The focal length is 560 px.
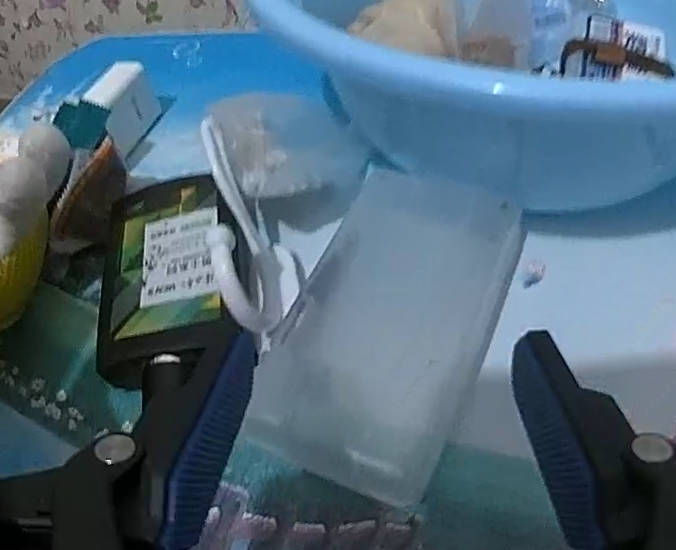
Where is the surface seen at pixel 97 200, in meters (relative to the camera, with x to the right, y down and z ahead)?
(-0.109, -0.030, 0.233)

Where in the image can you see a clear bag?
(273,146)

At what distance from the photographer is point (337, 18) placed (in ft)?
0.83

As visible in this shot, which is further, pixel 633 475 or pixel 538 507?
pixel 538 507

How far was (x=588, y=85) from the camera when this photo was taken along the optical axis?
0.399ft

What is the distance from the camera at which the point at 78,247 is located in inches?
9.60

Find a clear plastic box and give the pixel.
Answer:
(390,327)

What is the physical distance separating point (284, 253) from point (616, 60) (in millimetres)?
174

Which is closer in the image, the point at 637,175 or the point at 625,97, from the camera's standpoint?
the point at 625,97

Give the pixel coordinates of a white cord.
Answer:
(257, 242)

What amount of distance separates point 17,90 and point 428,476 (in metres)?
1.48

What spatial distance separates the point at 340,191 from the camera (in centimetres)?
24.5

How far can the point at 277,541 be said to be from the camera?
16.4 centimetres

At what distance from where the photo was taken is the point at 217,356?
0.355 feet

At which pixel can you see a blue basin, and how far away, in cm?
(534, 119), 12.8 cm

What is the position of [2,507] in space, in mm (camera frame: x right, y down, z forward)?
(-54, 39, 72)

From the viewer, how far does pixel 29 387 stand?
0.693 feet

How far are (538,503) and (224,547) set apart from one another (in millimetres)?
101

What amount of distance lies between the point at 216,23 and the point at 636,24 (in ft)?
2.68

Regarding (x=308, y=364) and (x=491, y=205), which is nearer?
(x=308, y=364)

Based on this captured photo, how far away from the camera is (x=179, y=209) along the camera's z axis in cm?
22.2
